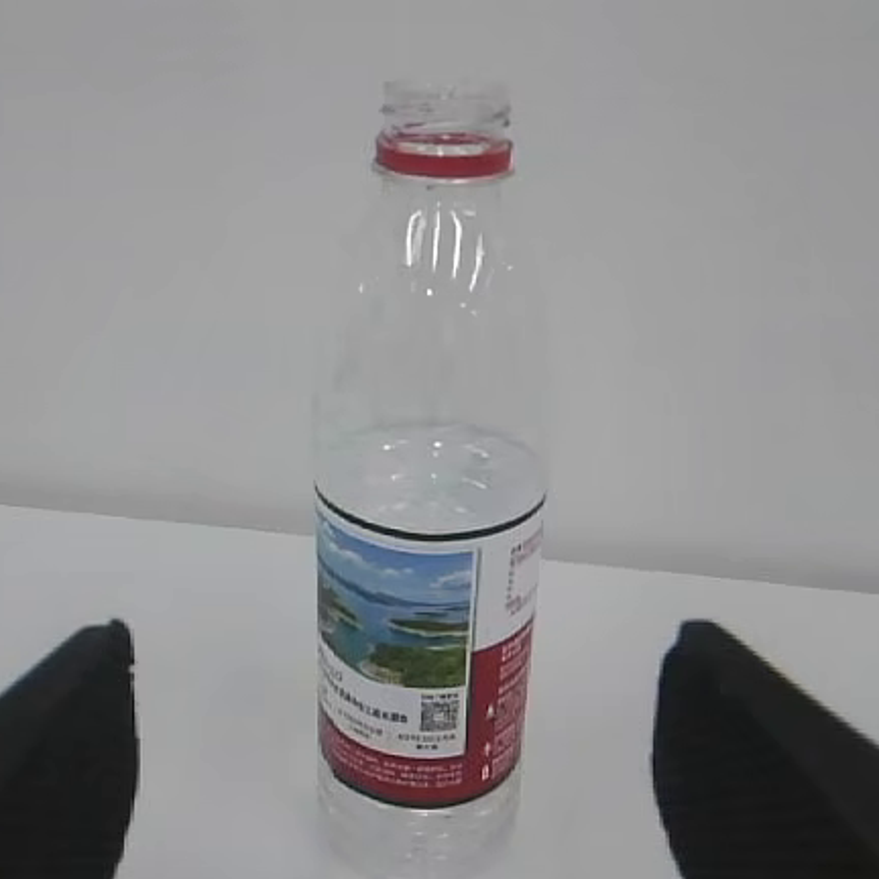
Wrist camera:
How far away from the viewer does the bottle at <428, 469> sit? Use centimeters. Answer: I'd estimate 24.1 cm.
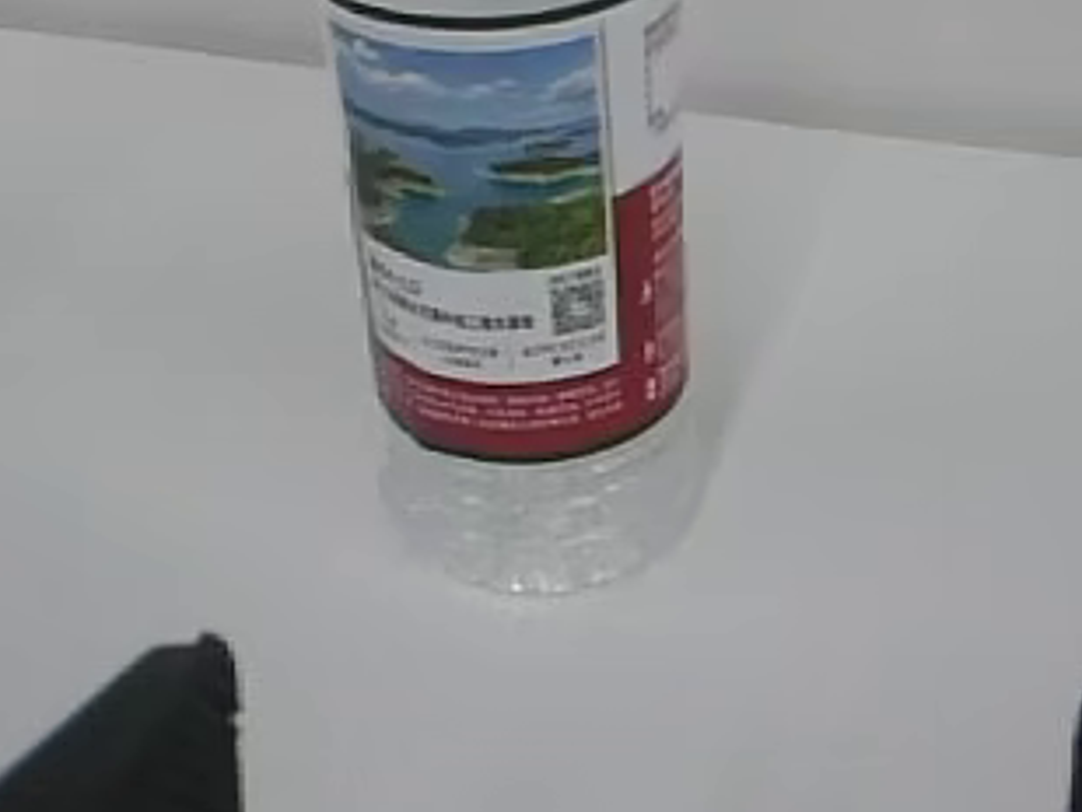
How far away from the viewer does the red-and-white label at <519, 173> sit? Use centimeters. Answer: I'd estimate 28.8 cm.
